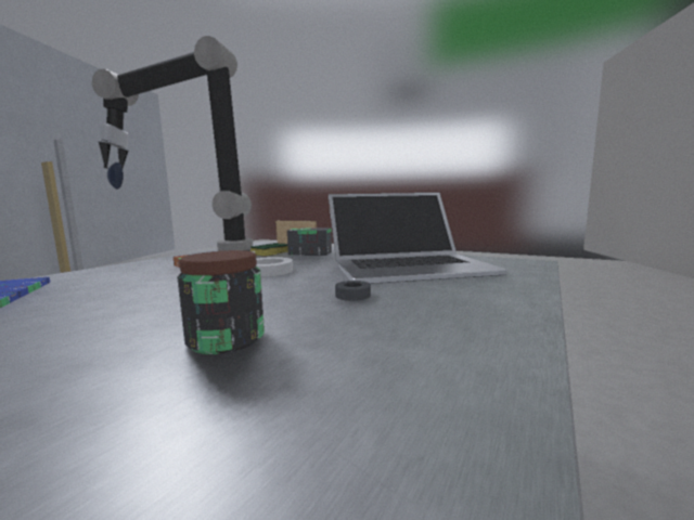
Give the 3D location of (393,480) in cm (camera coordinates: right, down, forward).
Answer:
(2.6, 12.6, 19.0)

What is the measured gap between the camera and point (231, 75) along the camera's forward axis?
1082mm

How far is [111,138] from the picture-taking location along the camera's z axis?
110.6 centimetres

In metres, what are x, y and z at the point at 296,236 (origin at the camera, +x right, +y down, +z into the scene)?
(-0.151, -0.070, 0.992)

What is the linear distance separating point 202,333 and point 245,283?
6.7 centimetres

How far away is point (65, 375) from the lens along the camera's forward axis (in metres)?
0.32

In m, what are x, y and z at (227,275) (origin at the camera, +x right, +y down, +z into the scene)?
(-0.124, 0.016, 0.342)

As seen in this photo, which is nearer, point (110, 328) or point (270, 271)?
point (110, 328)

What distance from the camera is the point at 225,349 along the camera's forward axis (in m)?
0.35

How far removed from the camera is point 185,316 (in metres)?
0.35

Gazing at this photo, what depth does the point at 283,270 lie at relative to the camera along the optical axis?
0.74m

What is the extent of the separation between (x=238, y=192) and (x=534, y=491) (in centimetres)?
108.2

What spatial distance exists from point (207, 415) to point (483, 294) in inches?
17.98

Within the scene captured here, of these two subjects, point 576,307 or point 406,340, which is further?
point 576,307

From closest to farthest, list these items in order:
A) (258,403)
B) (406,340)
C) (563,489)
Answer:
1. (563,489)
2. (258,403)
3. (406,340)

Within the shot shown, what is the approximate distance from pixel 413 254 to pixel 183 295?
2.106 ft

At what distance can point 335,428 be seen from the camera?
234mm

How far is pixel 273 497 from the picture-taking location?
18.0 centimetres

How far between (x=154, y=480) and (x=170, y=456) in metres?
0.02

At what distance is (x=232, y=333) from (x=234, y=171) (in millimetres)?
853

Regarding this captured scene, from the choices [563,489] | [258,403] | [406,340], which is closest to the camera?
[563,489]

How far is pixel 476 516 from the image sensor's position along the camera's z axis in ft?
0.55
